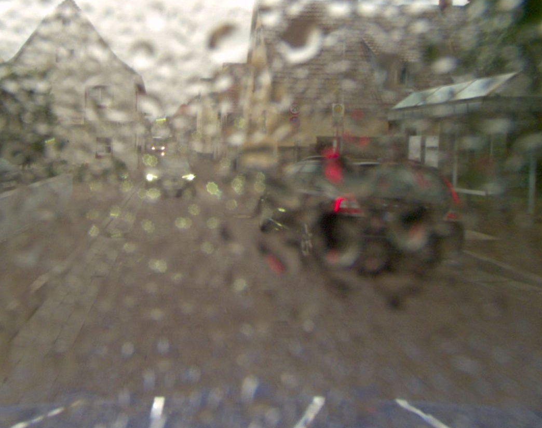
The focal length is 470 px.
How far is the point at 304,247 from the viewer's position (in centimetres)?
720

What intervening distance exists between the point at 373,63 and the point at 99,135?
15.2 m

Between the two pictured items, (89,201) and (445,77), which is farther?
(445,77)

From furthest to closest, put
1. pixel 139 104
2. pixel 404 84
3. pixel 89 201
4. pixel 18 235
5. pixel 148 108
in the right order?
pixel 148 108 → pixel 139 104 → pixel 404 84 → pixel 89 201 → pixel 18 235

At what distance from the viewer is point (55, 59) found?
23.3 meters

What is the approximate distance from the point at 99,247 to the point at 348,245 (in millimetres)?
4318

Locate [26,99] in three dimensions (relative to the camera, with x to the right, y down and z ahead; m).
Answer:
(-6.11, -2.84, 10.64)

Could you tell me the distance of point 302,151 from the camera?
23.1m

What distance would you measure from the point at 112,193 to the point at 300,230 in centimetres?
1198

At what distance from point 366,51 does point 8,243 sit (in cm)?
2375

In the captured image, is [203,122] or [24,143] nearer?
[24,143]

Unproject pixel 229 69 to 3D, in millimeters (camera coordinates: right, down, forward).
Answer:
(-3944, -13375, 42961)

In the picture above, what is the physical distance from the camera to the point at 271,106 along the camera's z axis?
82.4ft

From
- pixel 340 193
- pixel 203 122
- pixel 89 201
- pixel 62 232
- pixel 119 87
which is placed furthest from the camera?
pixel 203 122

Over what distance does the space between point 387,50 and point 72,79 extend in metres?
17.0

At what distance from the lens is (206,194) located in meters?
17.8

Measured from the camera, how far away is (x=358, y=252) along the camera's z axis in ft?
18.9

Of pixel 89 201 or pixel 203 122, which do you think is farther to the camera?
pixel 203 122

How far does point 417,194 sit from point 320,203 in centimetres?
107

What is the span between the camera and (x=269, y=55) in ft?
82.2

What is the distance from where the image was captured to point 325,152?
2246cm

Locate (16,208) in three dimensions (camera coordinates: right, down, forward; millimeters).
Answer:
(-4245, -53, 7234)

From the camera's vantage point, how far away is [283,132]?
24.2 meters
